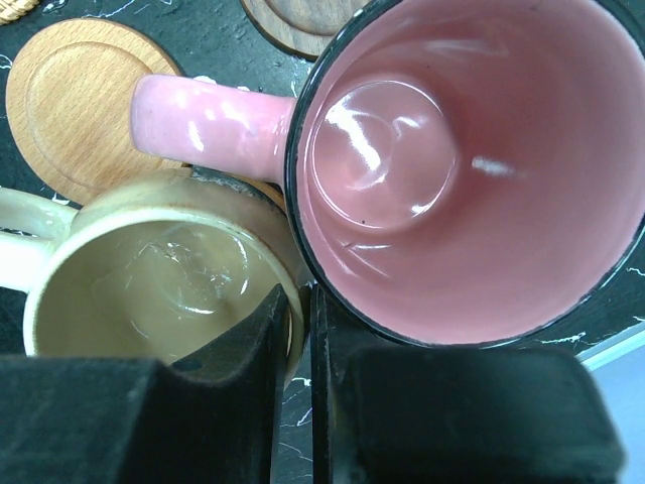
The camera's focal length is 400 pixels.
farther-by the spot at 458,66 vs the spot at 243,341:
4 centimetres.
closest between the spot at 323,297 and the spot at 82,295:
The spot at 323,297.
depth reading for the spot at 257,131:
9 centimetres.
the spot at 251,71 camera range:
19 centimetres.
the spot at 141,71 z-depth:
19 centimetres.
